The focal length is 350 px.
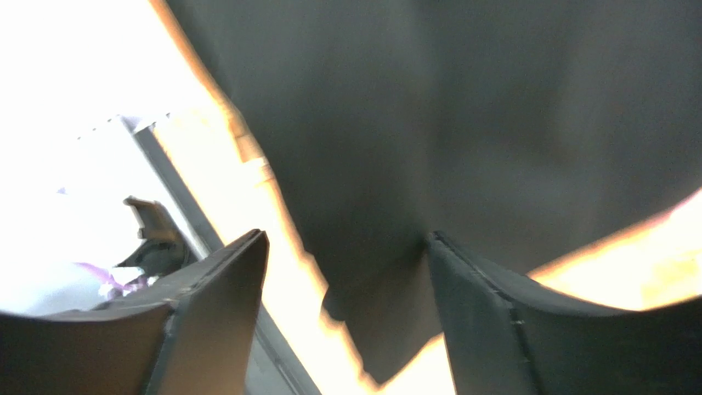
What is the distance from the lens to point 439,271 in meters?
0.129

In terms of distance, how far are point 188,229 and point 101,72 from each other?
305 millimetres

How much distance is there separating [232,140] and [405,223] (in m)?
0.500

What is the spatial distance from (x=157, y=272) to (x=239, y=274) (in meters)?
0.417

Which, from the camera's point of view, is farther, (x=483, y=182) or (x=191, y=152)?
(x=191, y=152)

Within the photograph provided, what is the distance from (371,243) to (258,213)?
0.471 metres

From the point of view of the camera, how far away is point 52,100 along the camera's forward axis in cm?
57.7

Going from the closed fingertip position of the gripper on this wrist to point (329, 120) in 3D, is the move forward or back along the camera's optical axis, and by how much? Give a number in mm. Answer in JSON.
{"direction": "back", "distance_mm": 25}

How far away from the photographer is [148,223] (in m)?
0.435

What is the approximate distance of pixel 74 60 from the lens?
0.551 m

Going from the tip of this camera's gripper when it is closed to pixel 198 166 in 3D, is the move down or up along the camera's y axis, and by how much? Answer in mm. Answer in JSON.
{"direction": "up", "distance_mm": 70}

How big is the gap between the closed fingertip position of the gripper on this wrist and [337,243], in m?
0.013

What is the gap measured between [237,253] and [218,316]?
0.023 meters

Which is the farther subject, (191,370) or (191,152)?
(191,152)

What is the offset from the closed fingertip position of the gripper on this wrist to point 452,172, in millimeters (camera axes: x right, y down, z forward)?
(46, -27, 2)

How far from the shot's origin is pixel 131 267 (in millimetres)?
424

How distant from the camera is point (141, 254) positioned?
0.424 metres

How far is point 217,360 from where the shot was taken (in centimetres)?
9.5

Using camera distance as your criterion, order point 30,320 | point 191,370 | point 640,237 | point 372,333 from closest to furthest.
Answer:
point 30,320 < point 191,370 < point 372,333 < point 640,237

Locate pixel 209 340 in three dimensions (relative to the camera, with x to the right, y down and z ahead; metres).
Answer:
(-0.035, 0.037, 0.090)

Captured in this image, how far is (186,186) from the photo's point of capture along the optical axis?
2.008 feet

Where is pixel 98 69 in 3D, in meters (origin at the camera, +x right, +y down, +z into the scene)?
(-0.414, -0.212, 0.585)

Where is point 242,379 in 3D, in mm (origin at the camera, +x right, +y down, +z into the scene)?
(-35, 61, 118)

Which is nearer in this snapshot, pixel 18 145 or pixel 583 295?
pixel 583 295

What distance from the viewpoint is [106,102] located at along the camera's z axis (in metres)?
0.638

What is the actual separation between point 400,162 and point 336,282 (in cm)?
5.4

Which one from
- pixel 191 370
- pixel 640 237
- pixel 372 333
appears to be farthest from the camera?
pixel 640 237
